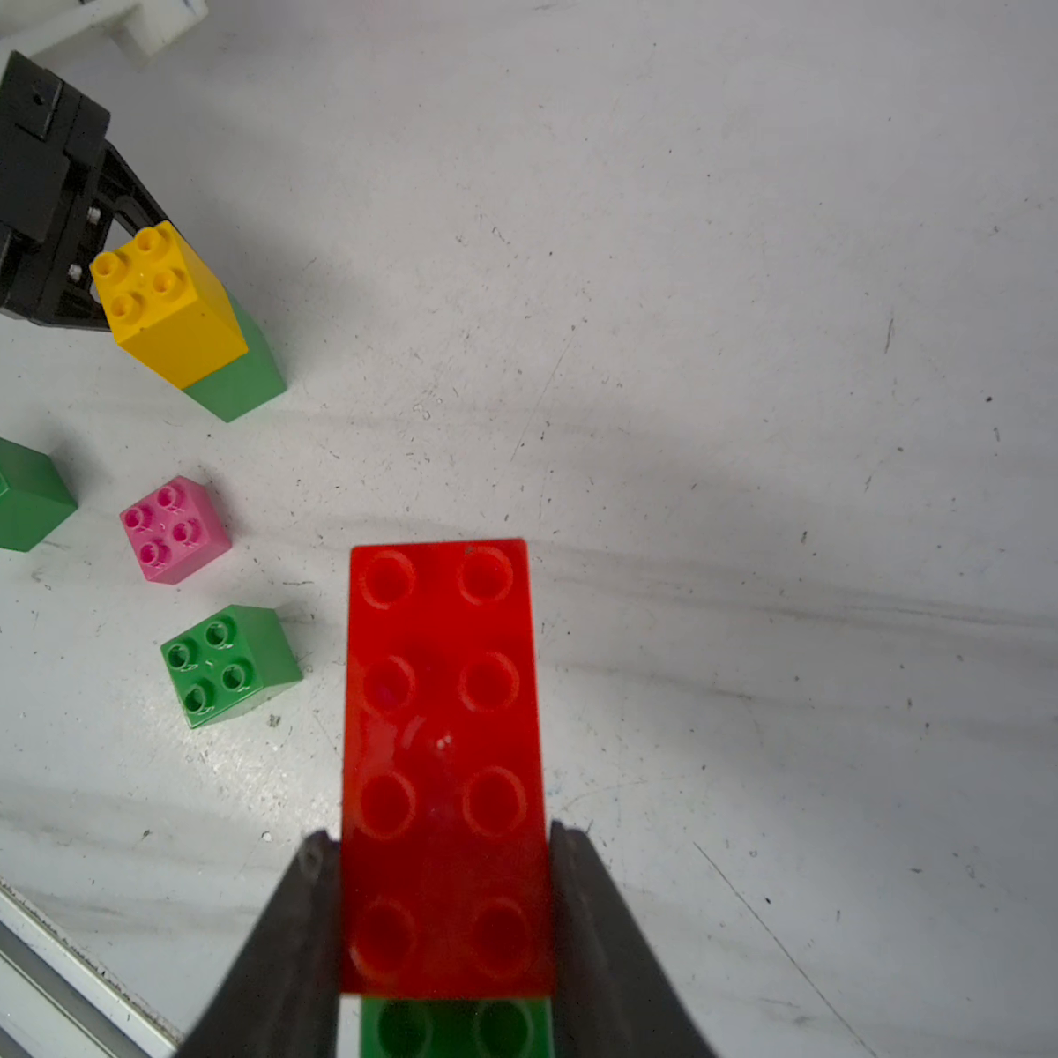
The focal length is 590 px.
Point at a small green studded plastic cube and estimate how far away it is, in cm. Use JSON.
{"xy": [230, 659], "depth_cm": 21.5}
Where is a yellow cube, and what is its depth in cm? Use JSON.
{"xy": [160, 288], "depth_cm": 20.3}
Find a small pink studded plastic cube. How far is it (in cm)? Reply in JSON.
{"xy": [177, 534], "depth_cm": 24.4}
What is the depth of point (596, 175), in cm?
27.0
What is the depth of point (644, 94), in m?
0.27
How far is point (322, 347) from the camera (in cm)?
27.3
